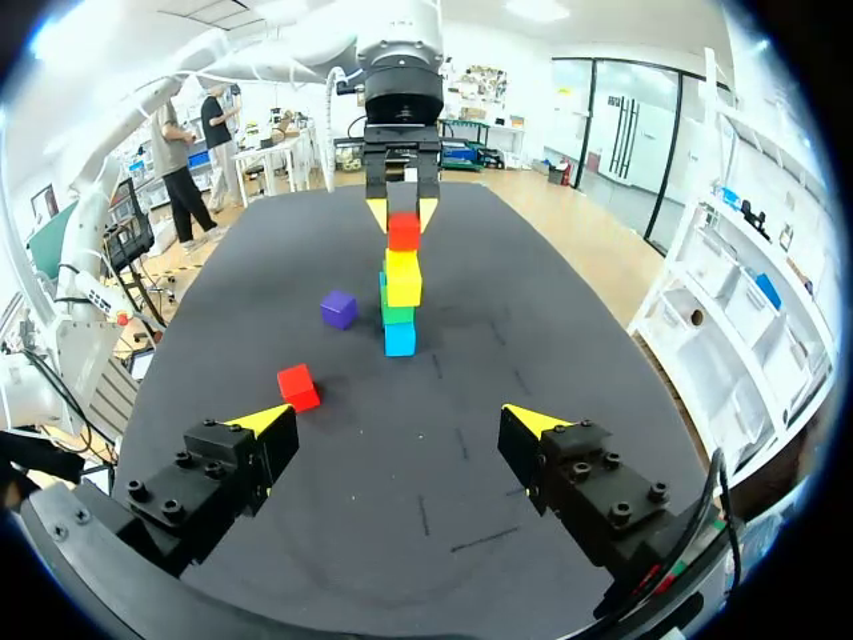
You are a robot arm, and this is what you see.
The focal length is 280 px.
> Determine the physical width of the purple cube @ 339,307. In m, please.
0.042
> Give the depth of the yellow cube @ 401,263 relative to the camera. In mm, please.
269
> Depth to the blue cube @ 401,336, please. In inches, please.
11.3
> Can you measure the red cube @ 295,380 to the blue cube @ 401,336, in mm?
114
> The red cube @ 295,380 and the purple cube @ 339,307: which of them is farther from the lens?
purple cube
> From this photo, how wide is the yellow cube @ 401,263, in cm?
3.0
